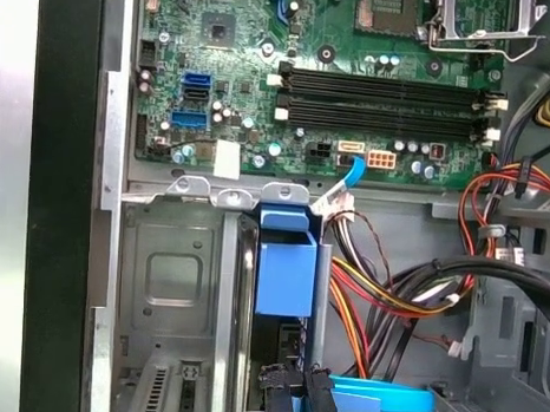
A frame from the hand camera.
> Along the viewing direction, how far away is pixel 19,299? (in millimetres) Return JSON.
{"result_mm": 305}
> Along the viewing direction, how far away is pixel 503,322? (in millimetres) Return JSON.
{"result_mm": 289}
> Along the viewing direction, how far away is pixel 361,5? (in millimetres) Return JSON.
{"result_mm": 313}
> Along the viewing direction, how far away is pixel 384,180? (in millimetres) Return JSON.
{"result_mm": 319}
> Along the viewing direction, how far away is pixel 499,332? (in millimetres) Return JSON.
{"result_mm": 289}
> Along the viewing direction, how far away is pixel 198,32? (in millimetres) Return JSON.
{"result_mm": 299}
